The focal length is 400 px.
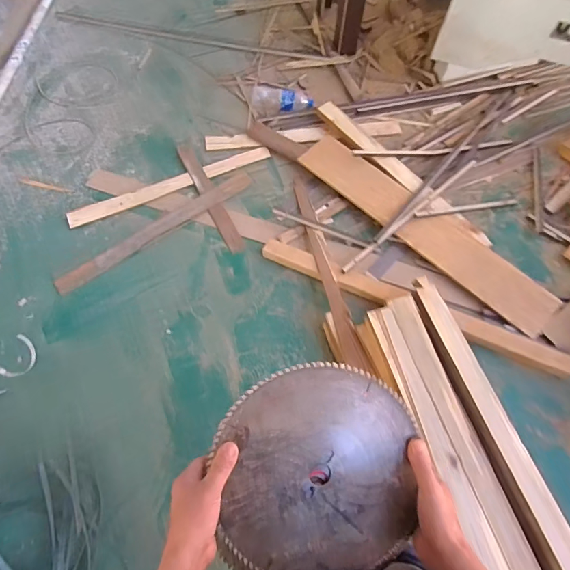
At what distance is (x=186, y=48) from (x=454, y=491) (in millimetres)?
2409

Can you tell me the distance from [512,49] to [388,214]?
992 millimetres

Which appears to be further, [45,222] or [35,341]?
[45,222]

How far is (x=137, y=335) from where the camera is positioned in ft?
4.93

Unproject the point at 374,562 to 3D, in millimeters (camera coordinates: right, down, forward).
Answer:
(118, 369, 548)

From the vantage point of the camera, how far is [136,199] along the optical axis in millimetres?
1753

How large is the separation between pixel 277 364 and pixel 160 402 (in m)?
0.43

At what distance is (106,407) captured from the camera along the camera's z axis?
135.4 centimetres

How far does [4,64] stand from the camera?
2081 mm

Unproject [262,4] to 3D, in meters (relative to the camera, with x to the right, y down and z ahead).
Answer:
(-0.138, -1.709, 2.420)

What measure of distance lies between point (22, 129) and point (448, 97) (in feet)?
7.13

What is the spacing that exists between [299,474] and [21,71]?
2542 mm

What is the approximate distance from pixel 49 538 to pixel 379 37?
2.70 m

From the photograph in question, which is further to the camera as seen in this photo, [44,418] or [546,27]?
[546,27]

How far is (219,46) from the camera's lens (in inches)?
87.73

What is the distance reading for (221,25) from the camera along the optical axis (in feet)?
7.63

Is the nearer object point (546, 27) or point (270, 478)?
point (270, 478)

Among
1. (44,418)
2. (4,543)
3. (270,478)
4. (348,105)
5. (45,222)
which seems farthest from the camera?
(348,105)

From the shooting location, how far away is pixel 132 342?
1490 mm

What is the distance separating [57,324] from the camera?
1485 mm

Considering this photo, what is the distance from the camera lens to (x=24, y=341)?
1424 mm

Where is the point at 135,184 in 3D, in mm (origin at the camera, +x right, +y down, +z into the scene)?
(-683, -457, 1795)

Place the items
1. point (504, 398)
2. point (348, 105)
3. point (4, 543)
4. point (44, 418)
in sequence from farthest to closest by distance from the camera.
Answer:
point (348, 105) → point (504, 398) → point (44, 418) → point (4, 543)
